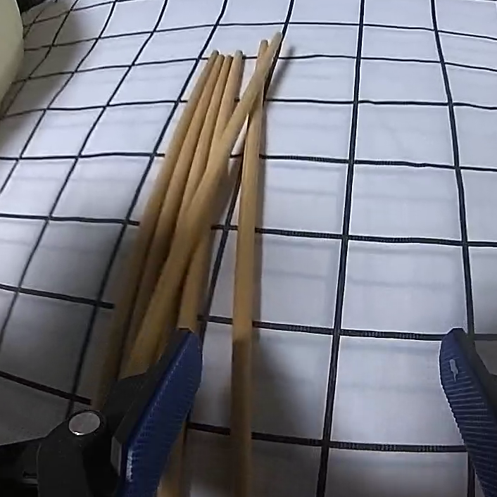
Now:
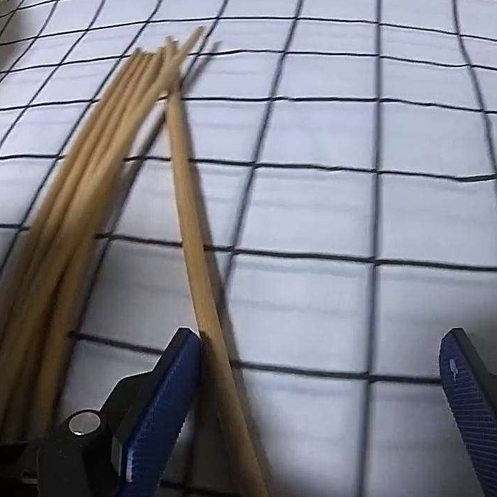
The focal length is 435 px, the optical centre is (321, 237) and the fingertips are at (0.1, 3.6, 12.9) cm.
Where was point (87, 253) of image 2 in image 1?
[208, 243]
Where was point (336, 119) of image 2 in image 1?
[415, 120]
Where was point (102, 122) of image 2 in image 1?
[197, 122]
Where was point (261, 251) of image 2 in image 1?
[364, 237]
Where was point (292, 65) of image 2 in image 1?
[367, 70]
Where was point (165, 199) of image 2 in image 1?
[272, 193]
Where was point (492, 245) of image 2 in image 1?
out of view
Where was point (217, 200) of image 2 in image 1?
[320, 193]
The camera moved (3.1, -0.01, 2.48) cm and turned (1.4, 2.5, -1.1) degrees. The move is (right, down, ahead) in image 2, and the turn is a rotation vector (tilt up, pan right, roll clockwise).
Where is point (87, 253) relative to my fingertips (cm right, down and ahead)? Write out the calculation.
Match in image 1: (208, 243)
Lens distortion: too large to triangulate
Estimated depth ≈ 14.0 cm
Right of the camera ≈ -8.4 cm
Down from the camera ≈ 0.6 cm
Offset = (right, down, depth) - fingertips = (-8.4, 0.6, 14.0) - (0.1, 3.6, 12.9) = (-8.5, -3.0, 1.1) cm
Between the fingers? no
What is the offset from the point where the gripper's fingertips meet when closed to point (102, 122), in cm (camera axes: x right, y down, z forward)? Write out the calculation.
Match in image 1: (197, 122)
Lens distortion: too large to triangulate
Estimated depth ≈ 17.5 cm
Right of the camera ≈ -10.0 cm
Down from the camera ≈ -5.2 cm
Offset = (right, down, depth) - fingertips = (-10.0, -5.2, 17.5) - (0.1, 3.6, 12.9) = (-10.1, -8.8, 4.6) cm
Between the fingers? no
